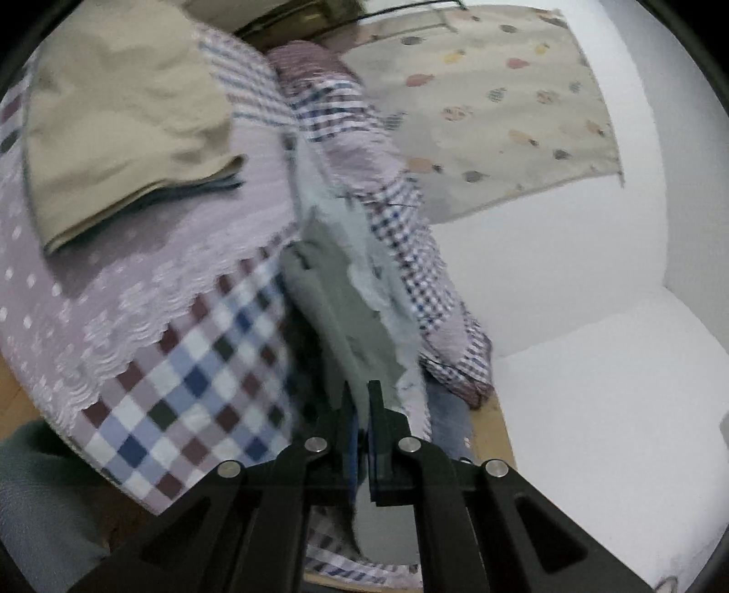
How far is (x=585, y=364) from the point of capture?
1.39m

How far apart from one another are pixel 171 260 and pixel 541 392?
1869 mm

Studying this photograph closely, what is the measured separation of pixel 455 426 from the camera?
48.43 inches

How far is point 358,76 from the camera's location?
1.00 meters

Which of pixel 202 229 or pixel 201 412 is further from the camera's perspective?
pixel 202 229

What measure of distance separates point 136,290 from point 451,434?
1305 millimetres

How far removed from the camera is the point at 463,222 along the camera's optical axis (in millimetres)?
1385

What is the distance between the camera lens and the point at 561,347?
160.4 centimetres

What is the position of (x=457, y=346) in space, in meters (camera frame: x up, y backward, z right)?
(-0.142, -1.262, 0.463)

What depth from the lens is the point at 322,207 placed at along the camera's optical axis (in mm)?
650

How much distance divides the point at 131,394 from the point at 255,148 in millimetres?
467

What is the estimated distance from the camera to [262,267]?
1.139ft

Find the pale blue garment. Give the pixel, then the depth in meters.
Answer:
(373, 273), 0.929 meters

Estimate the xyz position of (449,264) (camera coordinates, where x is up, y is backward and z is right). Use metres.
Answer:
(0.294, -1.522, 0.518)

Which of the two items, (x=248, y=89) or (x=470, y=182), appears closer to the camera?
(x=248, y=89)

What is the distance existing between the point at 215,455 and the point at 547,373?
190.5cm

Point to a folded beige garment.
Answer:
(122,132)

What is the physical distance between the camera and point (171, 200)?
0.21 m

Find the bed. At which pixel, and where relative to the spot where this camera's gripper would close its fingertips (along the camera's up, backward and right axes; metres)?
[136, 319], offset (0.032, -0.046, -0.181)

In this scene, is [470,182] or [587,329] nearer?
[470,182]
